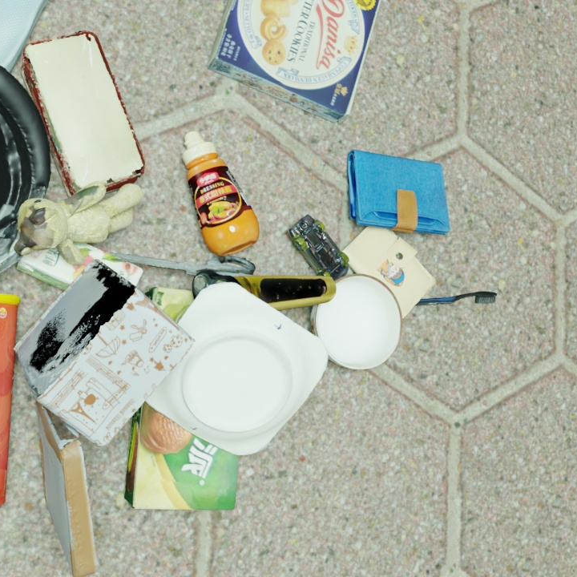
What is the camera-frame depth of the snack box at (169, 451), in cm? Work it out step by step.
Edge pixels: (188, 290), (168, 509)
Actual size across the line of sight ≈ 24.5 cm
Size in pixels = sqrt((188 - 168)^2 + (509 - 290)^2) = 220 px
Focal length ≈ 740 px
Depth = focal length * actual size / size in pixels = 740 * 24.5 / 220 = 82.4 cm
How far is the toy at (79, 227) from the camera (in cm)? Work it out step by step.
Edge pixels: (17, 220), (132, 220)
Actual size across the line of sight ≈ 11.7 cm
Size in pixels = 132 - 17 = 115 px
Depth = focal length * actual size / size in pixels = 740 * 11.7 / 115 = 75.3 cm
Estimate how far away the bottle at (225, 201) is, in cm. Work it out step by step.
Edge pixels: (191, 131), (239, 251)
Actual size across the line of sight ≈ 15.1 cm
Size in pixels = sqrt((239 - 191)^2 + (251 - 131)^2) = 129 px
Depth = focal length * actual size / size in pixels = 740 * 15.1 / 129 = 86.6 cm
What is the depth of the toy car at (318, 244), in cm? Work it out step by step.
Edge pixels: (298, 220), (340, 277)
Actual size across the line of sight ≈ 8.7 cm
Size in pixels = sqrt((340 - 298)^2 + (277 - 220)^2) = 71 px
Depth = focal length * actual size / size in pixels = 740 * 8.7 / 71 = 90.7 cm
